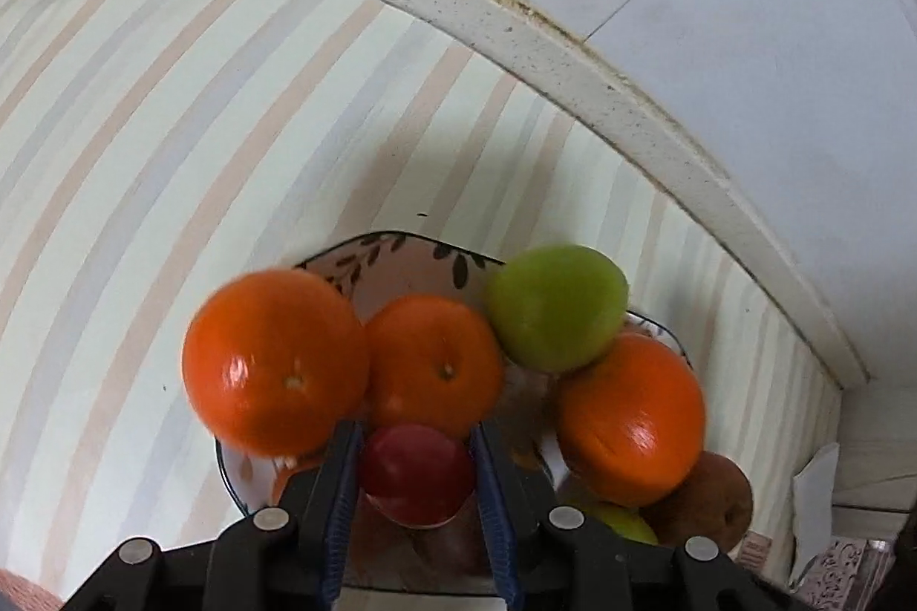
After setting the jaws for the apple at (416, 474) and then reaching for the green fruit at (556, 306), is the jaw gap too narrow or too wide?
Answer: too narrow
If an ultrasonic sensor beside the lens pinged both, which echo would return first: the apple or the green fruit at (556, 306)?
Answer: the apple
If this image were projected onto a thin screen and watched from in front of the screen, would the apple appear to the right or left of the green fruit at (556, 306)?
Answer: left
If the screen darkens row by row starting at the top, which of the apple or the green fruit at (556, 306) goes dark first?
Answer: the green fruit
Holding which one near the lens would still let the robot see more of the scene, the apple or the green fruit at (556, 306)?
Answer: the apple
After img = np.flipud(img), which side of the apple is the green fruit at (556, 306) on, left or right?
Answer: right
